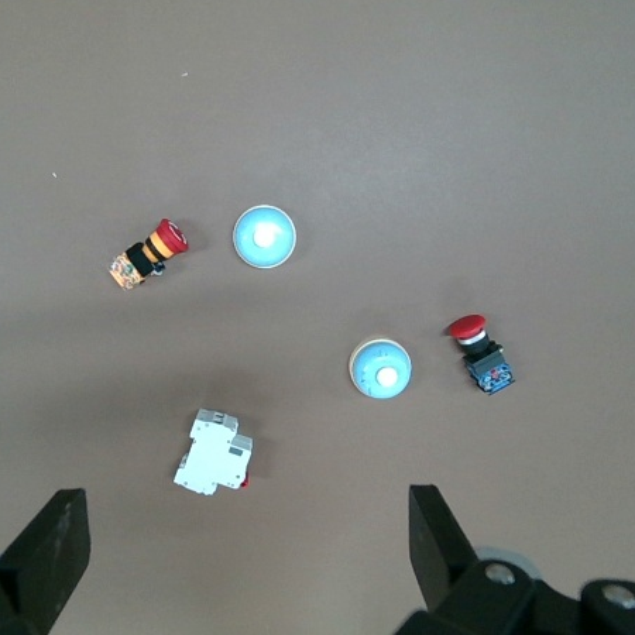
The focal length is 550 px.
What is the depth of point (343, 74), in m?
0.545
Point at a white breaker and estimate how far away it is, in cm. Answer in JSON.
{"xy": [216, 459], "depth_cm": 55.7}
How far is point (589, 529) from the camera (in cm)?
61.1
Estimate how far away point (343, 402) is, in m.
0.589
